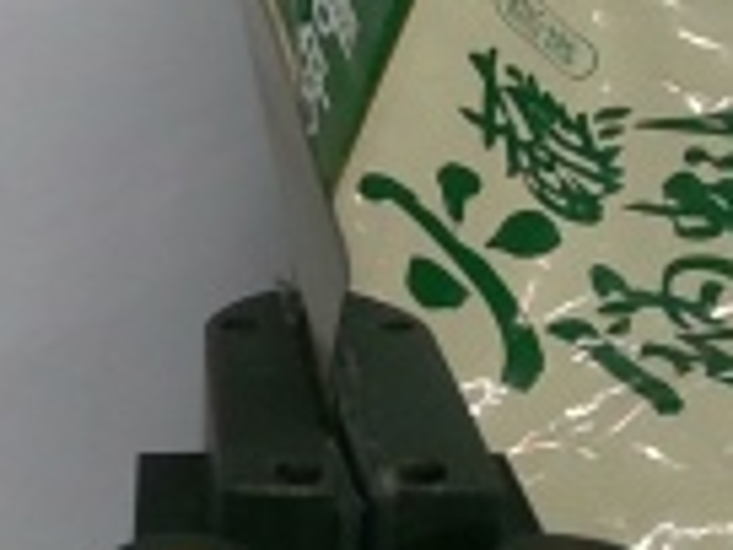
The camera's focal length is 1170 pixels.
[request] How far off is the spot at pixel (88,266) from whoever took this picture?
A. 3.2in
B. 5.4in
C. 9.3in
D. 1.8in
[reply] B
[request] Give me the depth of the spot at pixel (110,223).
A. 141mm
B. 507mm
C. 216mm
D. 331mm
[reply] A
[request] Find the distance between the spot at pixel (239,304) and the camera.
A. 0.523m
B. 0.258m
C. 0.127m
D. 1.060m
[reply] C
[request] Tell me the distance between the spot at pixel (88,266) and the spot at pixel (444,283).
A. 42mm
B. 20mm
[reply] A
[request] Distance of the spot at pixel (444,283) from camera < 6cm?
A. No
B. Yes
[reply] A
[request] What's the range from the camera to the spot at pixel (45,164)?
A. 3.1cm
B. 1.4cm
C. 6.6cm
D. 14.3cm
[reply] D
